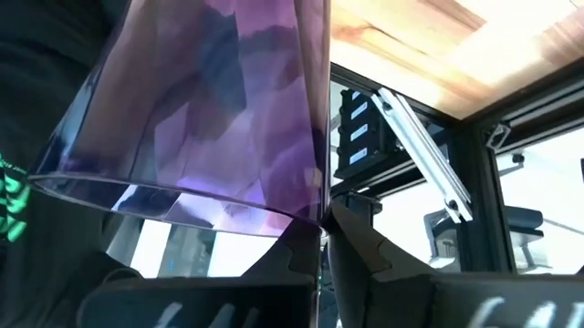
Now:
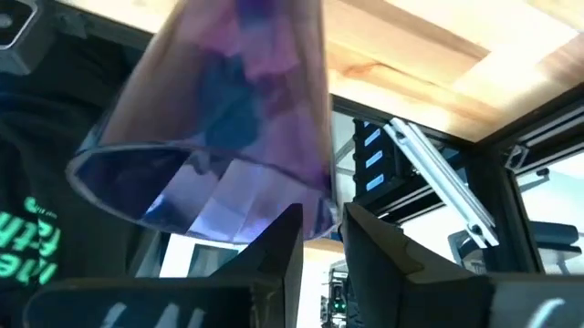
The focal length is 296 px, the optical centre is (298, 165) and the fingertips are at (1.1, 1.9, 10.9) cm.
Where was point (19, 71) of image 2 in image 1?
out of view
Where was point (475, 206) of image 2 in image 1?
[455, 183]
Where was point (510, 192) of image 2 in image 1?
[489, 171]
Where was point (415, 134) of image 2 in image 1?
[402, 107]
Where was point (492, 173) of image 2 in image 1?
[473, 151]
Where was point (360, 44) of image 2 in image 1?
[354, 2]
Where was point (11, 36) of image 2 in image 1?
out of view
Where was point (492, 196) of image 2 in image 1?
[471, 174]
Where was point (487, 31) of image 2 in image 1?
out of view
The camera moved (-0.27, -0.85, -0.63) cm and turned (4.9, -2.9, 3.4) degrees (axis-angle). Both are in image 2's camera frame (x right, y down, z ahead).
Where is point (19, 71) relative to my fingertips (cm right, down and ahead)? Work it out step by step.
In image 1: out of view, so can't triangulate
Depth ≈ 20.1 cm
Right of the camera ≈ -19.2 cm
Down from the camera ≈ -6.5 cm
From the fingertips = (right, down, depth) - fingertips = (-19.2, -6.5, 20.1) - (1.1, 1.9, 10.9) = (-20.3, -8.4, 9.2) cm
Between the fingers? no
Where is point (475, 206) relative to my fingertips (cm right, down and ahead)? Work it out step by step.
In image 1: (455, 183)
Lens distortion: small
Corrected for the turn = (455, 183) rotated by (-4.9, 2.9, -3.4) degrees = (478, 199)
Shift in y = 199 - 206 = -7 px, too small to triangulate
Depth ≈ 28.6 cm
Right of the camera ≈ 17.3 cm
Down from the camera ≈ 4.0 cm
From the fingertips = (right, down, depth) - fingertips = (17.3, 4.0, 28.6) - (1.1, 1.9, 10.9) = (16.2, 2.1, 17.7) cm
Between the fingers? no
